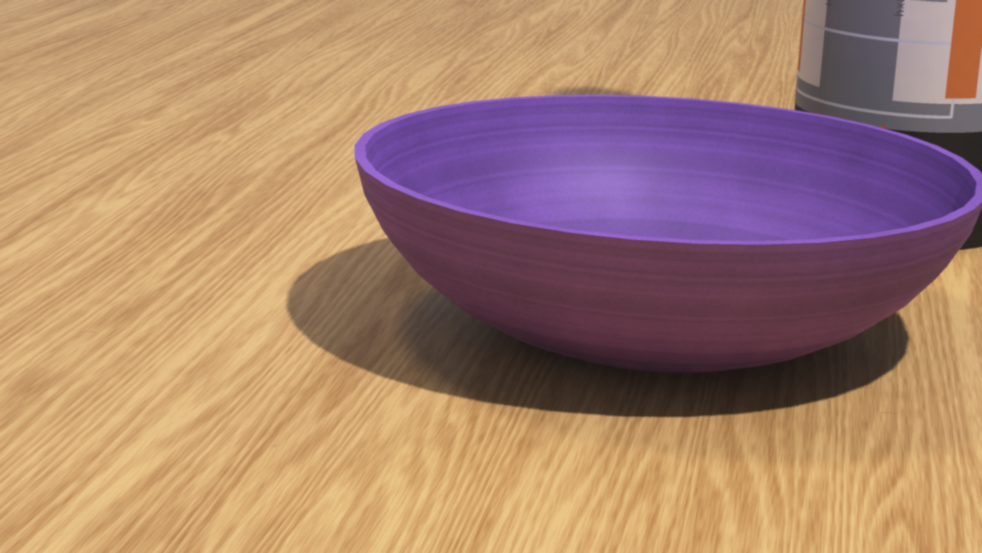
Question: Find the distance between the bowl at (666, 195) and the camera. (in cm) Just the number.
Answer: 58.9

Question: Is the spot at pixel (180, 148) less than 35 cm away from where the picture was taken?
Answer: No

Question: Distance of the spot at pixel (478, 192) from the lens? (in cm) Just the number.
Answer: 57.0

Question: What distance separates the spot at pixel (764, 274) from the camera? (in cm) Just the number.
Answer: 43.9

